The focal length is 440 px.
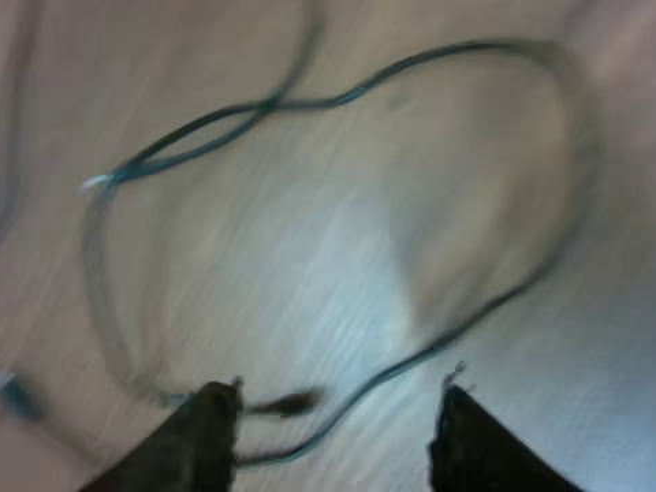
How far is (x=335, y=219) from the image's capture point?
10.12 inches

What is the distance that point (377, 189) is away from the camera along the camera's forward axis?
0.25 m

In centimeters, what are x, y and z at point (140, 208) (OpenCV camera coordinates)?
(-12.0, -2.4, 28.7)

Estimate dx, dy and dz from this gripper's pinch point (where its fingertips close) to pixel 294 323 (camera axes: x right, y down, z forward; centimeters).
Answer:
(-2.2, 1.1, 16.9)

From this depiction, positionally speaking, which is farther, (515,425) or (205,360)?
(205,360)

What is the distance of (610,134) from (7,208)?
0.38 m

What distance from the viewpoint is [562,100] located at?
228 millimetres

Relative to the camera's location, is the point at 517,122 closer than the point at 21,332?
Yes

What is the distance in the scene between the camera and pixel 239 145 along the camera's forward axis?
0.888 feet

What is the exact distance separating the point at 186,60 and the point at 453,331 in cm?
22.9

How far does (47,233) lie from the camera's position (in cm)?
30.4

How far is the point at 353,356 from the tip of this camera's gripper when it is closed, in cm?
16.4

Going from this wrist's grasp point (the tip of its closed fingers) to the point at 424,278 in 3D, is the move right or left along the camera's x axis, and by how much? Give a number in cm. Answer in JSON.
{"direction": "right", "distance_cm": 5.1}

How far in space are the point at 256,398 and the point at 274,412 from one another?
1.4 cm

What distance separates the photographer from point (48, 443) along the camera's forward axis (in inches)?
12.03

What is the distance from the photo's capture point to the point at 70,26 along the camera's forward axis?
0.977 ft

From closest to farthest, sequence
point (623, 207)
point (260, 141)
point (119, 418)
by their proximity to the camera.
point (623, 207) < point (260, 141) < point (119, 418)

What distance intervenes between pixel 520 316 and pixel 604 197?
0.08 metres

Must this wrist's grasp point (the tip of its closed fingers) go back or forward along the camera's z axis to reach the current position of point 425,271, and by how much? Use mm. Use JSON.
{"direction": "forward", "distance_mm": 151}

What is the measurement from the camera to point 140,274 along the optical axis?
0.943ft

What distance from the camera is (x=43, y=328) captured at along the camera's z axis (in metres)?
0.31

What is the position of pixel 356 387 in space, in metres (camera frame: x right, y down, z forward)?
(0.017, 0.082, 0.256)

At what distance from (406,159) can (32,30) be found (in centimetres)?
27.1

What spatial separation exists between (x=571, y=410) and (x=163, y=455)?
0.23m

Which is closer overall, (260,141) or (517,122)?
(517,122)

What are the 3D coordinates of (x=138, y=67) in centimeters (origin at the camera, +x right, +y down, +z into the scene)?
(-12.1, -11.4, 28.6)

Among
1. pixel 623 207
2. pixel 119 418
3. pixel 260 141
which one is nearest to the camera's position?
pixel 623 207
